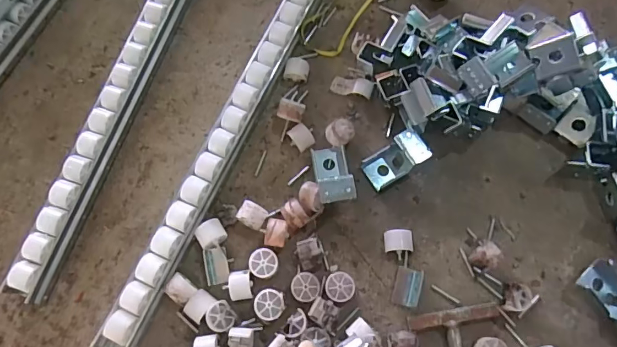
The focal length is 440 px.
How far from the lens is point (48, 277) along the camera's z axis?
21.71 inches

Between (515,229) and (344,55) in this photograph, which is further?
(344,55)

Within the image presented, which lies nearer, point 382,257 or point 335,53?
point 382,257

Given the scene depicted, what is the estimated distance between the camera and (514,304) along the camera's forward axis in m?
0.505

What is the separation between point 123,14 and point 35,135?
227mm

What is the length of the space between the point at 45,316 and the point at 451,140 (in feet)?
1.873

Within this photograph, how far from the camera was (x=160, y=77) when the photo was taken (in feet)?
2.105

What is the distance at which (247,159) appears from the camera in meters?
0.602

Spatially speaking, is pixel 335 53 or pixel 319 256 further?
pixel 335 53

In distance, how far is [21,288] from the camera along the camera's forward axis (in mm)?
528

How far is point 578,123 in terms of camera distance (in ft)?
1.853

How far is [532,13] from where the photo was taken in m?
0.583

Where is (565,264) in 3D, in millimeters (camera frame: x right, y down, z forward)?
(313, 111, 534)

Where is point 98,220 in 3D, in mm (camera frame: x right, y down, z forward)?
(-281, 62, 585)

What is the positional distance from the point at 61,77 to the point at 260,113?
30.7 cm

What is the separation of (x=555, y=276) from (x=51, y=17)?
80.4 centimetres

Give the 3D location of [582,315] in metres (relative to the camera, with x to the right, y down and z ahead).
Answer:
(0.323, 0.168, 0.516)

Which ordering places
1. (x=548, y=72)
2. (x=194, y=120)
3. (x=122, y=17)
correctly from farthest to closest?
(x=122, y=17) → (x=194, y=120) → (x=548, y=72)

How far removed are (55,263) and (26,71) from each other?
29.9cm

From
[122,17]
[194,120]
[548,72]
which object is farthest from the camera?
[122,17]

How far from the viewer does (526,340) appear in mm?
512

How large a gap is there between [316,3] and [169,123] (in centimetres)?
28.0

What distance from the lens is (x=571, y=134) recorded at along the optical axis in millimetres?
570
